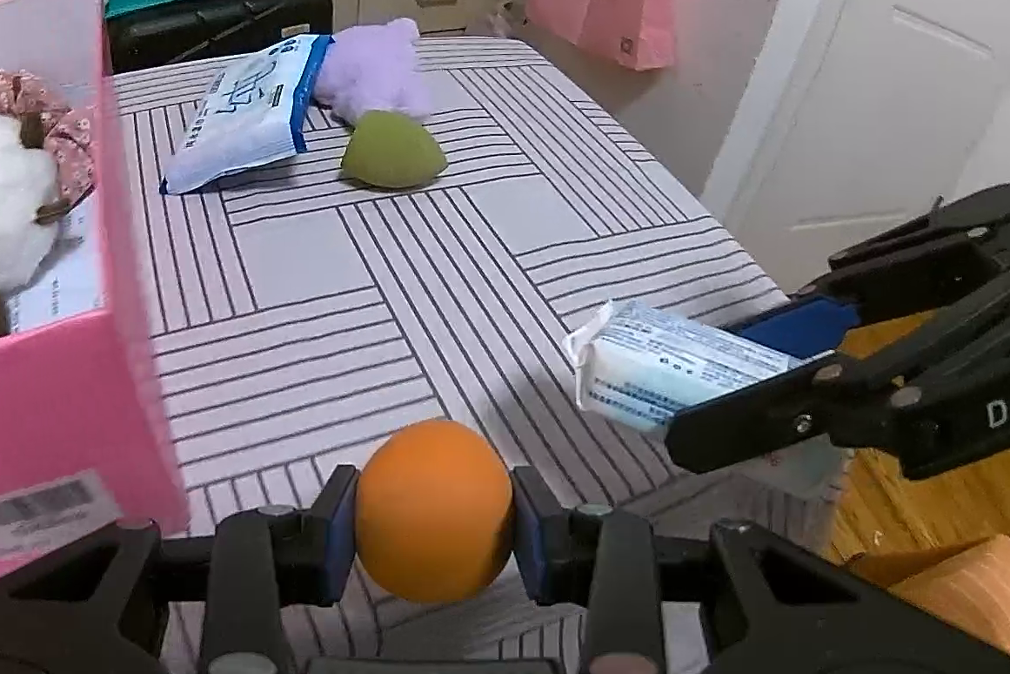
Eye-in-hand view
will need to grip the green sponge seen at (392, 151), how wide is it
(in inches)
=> 2.0
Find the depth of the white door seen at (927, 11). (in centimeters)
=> 76.5
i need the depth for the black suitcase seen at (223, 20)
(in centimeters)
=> 79.1
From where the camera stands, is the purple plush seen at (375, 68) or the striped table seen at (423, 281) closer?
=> striped table
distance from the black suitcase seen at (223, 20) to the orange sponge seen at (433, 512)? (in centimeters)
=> 85.7
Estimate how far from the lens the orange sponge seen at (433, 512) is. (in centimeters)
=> 13.0
